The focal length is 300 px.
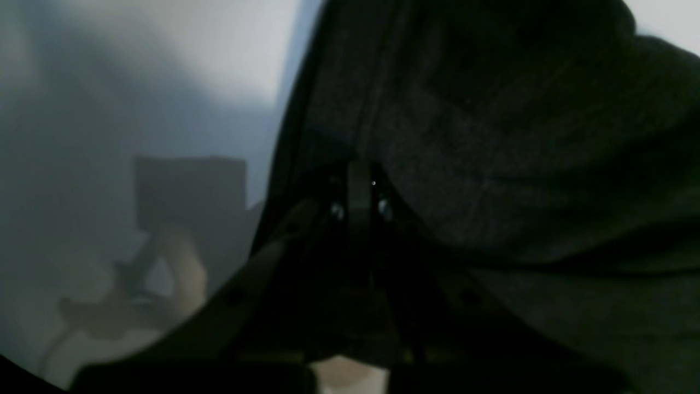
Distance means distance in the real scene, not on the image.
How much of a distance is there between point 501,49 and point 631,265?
11.3 cm

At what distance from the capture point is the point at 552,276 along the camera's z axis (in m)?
0.135

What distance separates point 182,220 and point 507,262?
142 millimetres

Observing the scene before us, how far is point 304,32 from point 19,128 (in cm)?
12.3

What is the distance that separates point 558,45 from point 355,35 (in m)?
0.075

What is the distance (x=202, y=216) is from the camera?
0.405ft

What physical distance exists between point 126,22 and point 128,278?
0.104 meters

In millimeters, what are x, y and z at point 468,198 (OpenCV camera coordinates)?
(48, -1, 126)

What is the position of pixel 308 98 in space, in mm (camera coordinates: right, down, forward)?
(-18, -38, 113)

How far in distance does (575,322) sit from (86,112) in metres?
0.231

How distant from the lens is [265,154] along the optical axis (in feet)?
0.387

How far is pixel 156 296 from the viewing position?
0.131m

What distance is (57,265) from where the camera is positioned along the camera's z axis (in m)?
0.130

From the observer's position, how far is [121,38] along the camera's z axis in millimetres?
111

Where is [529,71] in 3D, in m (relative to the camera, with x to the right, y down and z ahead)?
(0.065, -0.048, 0.112)

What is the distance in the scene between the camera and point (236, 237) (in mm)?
125

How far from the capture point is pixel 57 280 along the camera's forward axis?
131 millimetres

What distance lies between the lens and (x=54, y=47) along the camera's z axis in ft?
0.368
